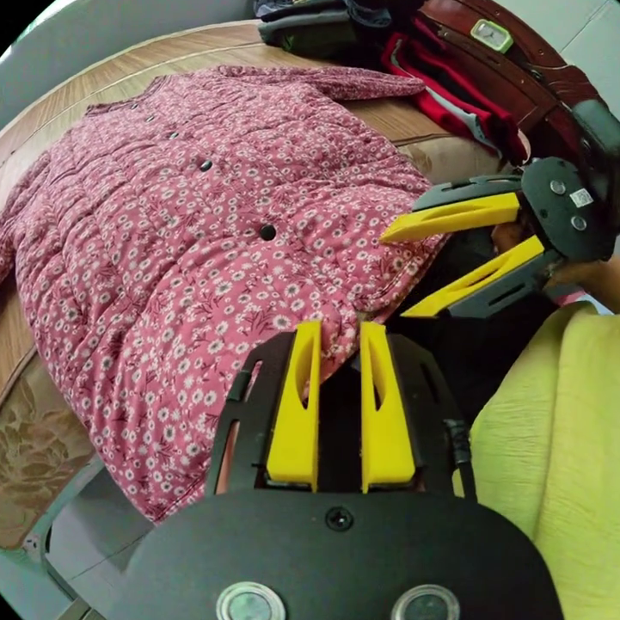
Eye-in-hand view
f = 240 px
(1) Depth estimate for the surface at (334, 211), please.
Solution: Roughly 28.4 cm
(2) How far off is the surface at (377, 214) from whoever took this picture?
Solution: Roughly 27.7 cm
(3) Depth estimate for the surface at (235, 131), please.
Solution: Roughly 33.1 cm
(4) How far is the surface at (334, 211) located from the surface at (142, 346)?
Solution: Roughly 25.7 cm
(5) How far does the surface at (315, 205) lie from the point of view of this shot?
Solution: Roughly 29.7 cm
